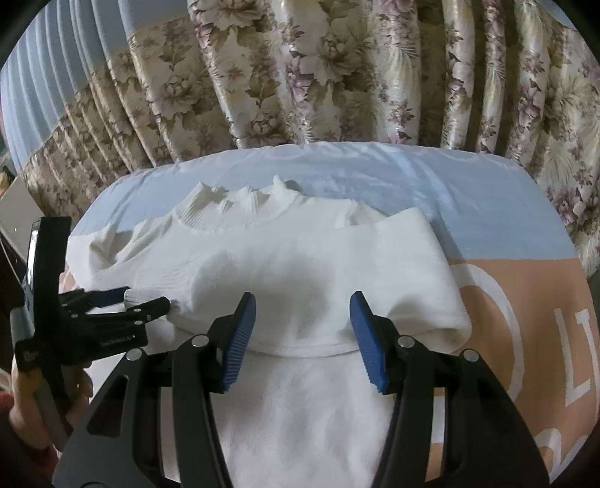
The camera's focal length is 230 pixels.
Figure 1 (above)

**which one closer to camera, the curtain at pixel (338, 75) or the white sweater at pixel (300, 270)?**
the white sweater

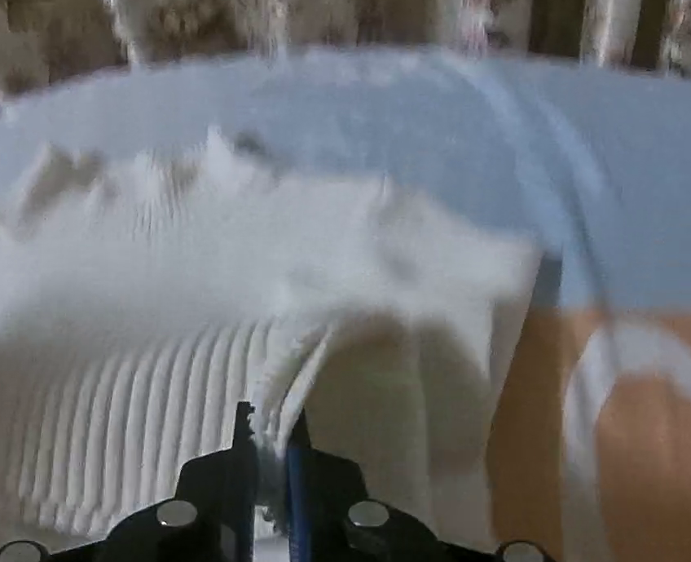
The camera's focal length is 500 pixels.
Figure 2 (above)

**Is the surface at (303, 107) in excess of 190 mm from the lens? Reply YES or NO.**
YES

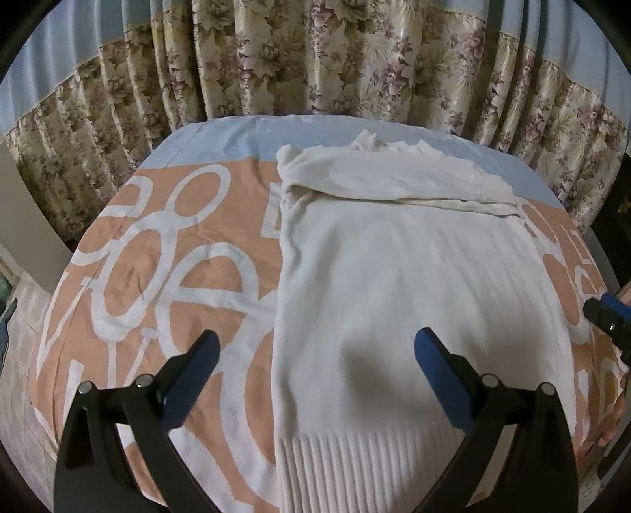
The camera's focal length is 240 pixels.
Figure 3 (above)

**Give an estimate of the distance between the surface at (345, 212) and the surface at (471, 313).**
182 mm

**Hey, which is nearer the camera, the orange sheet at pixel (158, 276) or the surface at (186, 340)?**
the surface at (186, 340)

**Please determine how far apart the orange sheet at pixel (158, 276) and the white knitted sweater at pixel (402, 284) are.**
257 mm

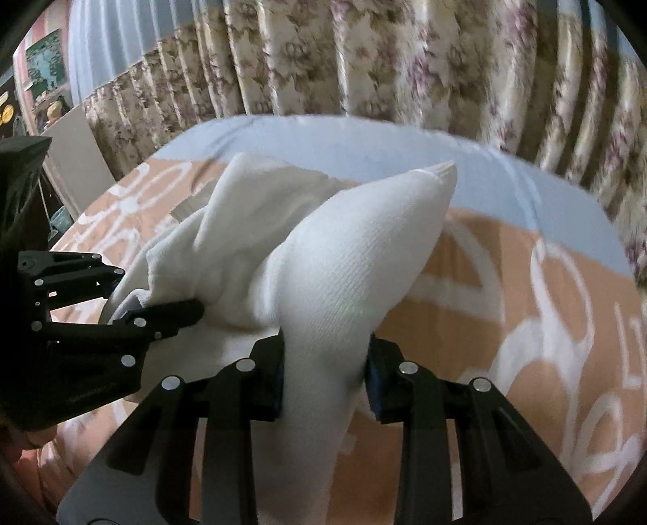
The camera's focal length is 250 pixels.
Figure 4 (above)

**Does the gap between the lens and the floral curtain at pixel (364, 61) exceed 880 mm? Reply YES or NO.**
NO

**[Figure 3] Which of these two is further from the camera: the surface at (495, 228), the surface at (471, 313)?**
the surface at (495, 228)

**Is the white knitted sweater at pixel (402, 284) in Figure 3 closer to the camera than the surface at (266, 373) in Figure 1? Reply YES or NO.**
NO

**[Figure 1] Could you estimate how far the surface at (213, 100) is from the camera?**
581 mm

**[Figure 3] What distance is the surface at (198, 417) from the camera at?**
143 mm

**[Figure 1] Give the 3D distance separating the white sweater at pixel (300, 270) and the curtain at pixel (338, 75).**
464 mm

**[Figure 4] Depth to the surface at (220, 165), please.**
374 mm

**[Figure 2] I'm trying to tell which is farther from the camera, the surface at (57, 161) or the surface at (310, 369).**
the surface at (57, 161)

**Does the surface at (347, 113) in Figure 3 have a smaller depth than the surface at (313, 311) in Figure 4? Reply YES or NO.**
NO

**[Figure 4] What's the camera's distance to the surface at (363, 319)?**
96 mm

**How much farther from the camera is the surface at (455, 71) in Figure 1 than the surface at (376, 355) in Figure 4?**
197 mm

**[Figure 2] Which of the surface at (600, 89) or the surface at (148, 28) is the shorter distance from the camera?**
the surface at (600, 89)

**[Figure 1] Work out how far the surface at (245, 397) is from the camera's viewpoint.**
137 mm

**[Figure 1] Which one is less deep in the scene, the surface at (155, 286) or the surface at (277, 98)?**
the surface at (155, 286)

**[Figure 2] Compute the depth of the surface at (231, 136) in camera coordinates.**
302 mm

